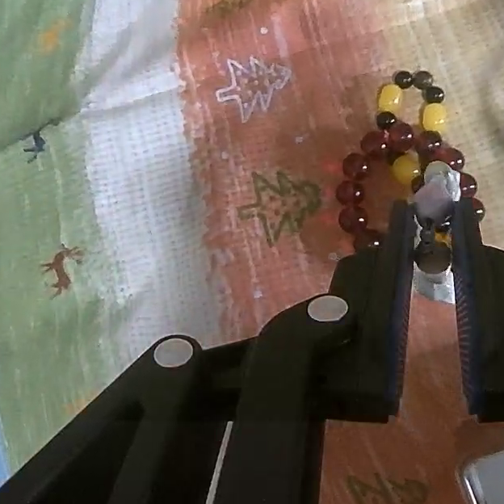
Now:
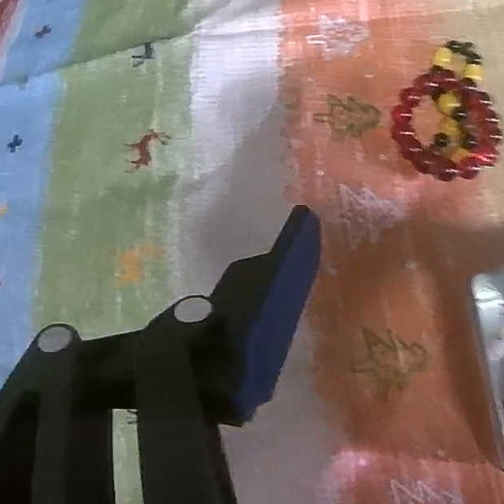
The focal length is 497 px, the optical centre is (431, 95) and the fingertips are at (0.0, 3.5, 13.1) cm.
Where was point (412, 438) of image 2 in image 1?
out of view
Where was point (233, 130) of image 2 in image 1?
[149, 238]
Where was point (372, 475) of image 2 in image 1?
out of view
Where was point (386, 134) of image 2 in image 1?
[333, 222]
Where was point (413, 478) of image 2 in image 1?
out of view
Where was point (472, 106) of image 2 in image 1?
[439, 163]
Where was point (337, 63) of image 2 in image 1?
[257, 125]
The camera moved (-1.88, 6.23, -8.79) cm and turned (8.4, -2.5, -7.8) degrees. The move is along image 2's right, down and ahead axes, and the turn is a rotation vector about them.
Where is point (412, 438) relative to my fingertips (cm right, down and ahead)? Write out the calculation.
In image 1: out of view, so can't triangulate
Depth by eye: about 20.1 cm
Right of the camera: about -0.9 cm
Down from the camera: about 16.8 cm
From the fingertips = (right, down, depth) - fingertips = (-0.9, 16.8, 20.1) - (0.0, 3.5, 13.1) = (-0.9, 13.3, 7.0) cm
Would the fingertips close on that exact spot? no
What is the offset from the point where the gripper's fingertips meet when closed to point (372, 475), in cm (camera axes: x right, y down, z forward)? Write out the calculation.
In image 1: out of view, so can't triangulate
Depth by eye: about 18.5 cm
Right of the camera: about -2.8 cm
Down from the camera: about 18.1 cm
From the fingertips = (right, down, depth) - fingertips = (-2.8, 18.1, 18.5) - (0.0, 3.5, 13.1) = (-2.8, 14.6, 5.4) cm
Would the fingertips close on that exact spot? no
